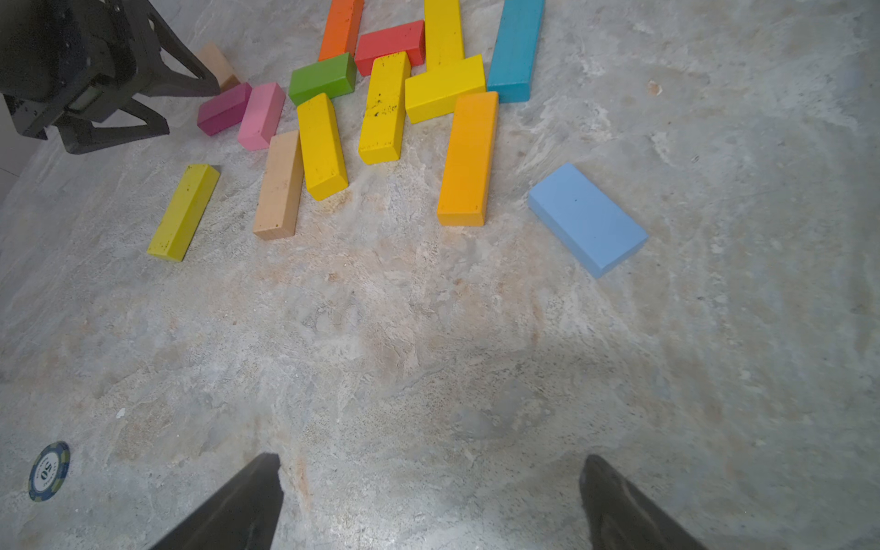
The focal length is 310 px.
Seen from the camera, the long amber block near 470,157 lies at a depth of 205 millimeters.
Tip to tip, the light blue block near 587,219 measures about 61 millimeters.
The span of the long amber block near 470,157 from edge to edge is 30 millimeters.
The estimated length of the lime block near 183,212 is 92 millimeters.
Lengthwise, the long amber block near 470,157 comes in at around 93 millimeters.
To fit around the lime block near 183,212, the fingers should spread 33 millimeters.
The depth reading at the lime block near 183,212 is 281 millimeters.
